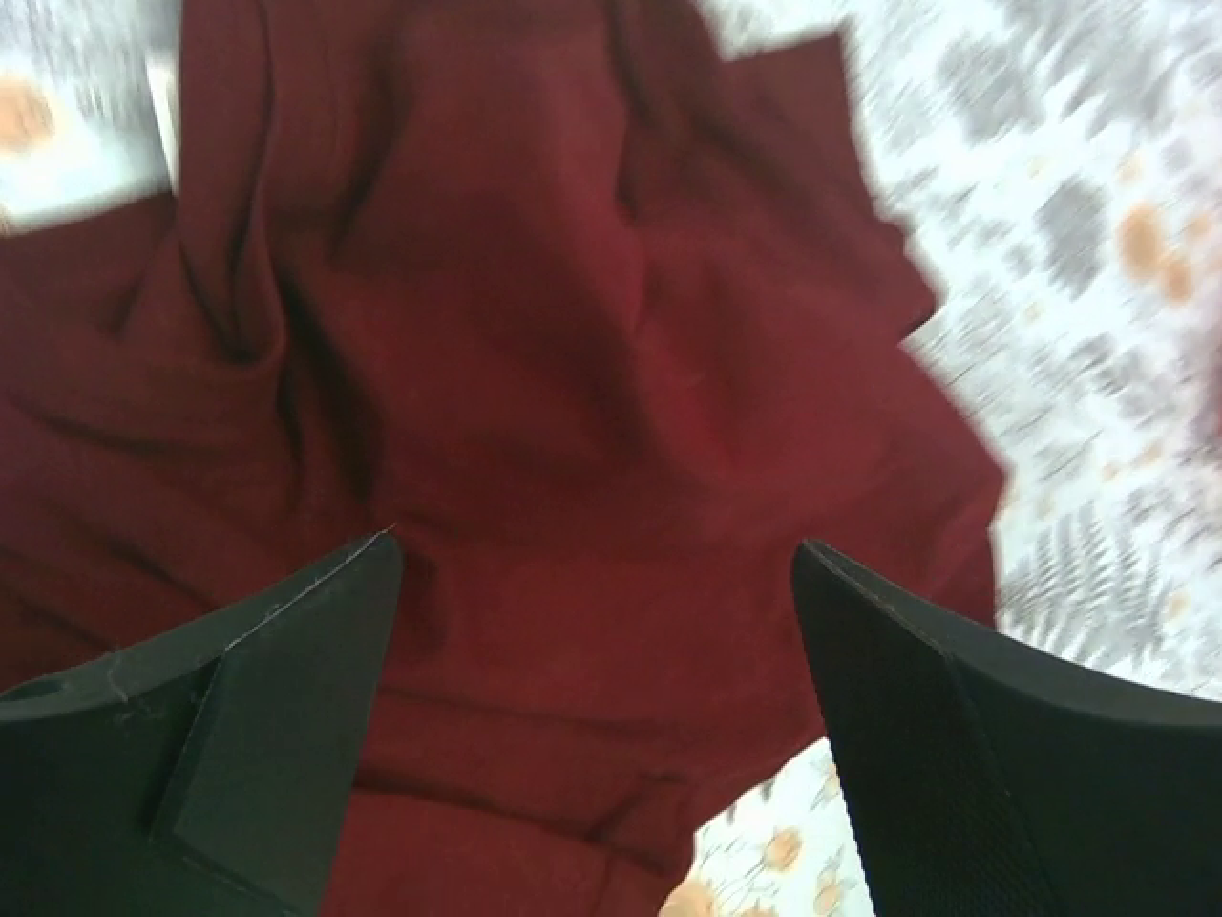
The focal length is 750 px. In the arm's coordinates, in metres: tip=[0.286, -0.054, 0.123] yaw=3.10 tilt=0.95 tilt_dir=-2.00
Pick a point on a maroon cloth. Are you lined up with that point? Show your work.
Maroon cloth: at (520, 281)
Spot straight below the gripper: (443, 513)
Offset right in the image ≈ 0.018 m
Offset up in the image ≈ 0.072 m
Image right, in the arm's axes = (cos(yaw), sin(yaw)) = (cos(3.10), sin(3.10)) = (-0.999, 0.042)
Image up, in the arm's axes = (-sin(yaw), cos(yaw)) = (-0.042, -0.999)
Move = offset right × image right + offset up × image up = 0.018 × (-0.999, 0.042) + 0.072 × (-0.042, -0.999) = (-0.021, -0.071) m
Goal = tip + move = (0.286, -0.054) + (-0.021, -0.071) = (0.265, -0.125) m
Distance to move = √((-0.021)² + (-0.071)²) = 0.074 m
Lined up (within 0.02 m)? 0.074 ≥ 0.02, so no
